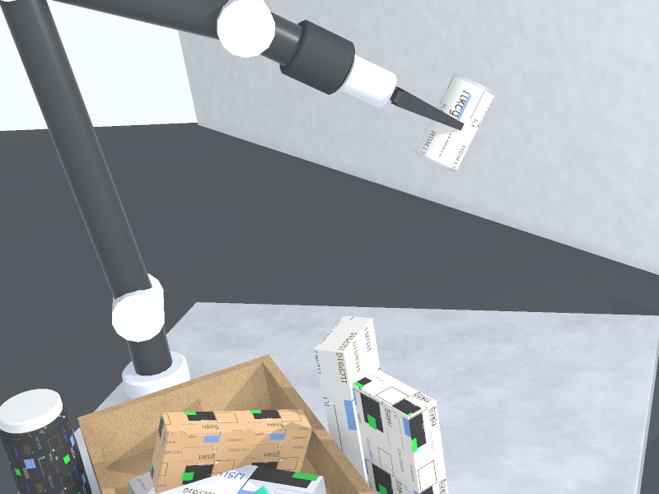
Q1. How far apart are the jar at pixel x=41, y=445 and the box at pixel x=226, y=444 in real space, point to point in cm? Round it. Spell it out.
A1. twenty-two centimetres

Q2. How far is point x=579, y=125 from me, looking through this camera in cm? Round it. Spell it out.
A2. three hundred sixty-one centimetres

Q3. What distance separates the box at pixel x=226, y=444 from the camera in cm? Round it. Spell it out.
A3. one hundred sixteen centimetres

